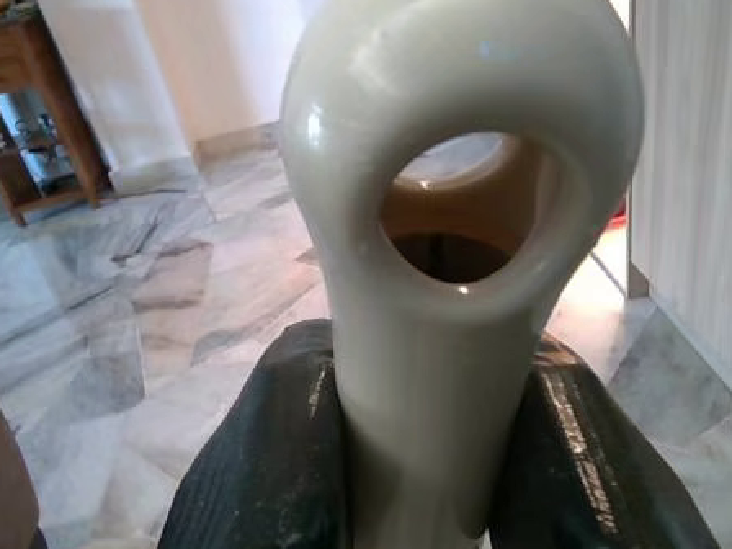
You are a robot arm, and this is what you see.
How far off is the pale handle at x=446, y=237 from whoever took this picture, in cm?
Roughly 6.8 cm
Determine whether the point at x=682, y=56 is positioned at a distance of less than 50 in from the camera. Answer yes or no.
Yes
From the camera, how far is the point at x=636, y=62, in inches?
Roughly 2.4 in
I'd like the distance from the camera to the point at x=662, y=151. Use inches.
Roughly 43.1 in
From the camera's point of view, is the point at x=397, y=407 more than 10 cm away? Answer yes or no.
No
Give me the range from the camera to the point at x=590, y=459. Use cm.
Roughly 6.3 cm
